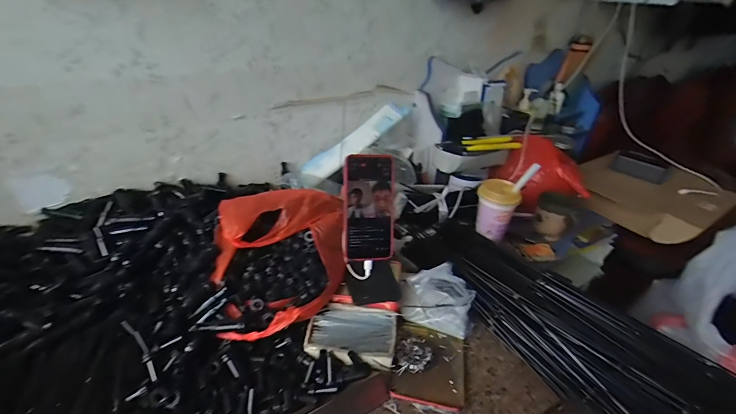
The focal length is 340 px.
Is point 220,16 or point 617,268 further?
point 617,268

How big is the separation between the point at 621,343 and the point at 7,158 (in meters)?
1.014

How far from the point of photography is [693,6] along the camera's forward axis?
3.397 ft

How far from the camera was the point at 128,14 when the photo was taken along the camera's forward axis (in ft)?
1.843

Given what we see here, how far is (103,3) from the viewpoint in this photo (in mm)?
539

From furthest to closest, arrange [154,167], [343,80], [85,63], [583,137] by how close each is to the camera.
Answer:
[583,137] → [343,80] → [154,167] → [85,63]

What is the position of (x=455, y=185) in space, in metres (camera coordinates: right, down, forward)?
(0.231, -0.058, 0.899)

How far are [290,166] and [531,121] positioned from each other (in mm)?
835

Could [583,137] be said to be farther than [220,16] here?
Yes

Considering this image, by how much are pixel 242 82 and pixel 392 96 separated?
0.379m

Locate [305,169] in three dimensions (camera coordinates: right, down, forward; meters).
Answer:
(-0.159, -0.095, 0.863)

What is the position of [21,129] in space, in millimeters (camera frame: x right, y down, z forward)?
(-578, -129, 568)

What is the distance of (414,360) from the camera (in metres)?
0.489

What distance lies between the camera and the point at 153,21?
1.914 ft

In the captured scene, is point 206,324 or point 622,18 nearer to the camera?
point 206,324

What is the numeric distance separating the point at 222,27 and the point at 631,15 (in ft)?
3.718

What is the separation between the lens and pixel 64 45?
1.782ft

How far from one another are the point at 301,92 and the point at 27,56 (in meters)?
0.450

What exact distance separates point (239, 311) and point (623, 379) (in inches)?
20.73

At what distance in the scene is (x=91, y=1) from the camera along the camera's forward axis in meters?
0.531

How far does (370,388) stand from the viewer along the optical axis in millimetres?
454

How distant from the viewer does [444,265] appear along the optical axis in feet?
1.881

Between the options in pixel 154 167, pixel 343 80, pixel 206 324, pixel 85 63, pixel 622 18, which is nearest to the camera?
pixel 206 324
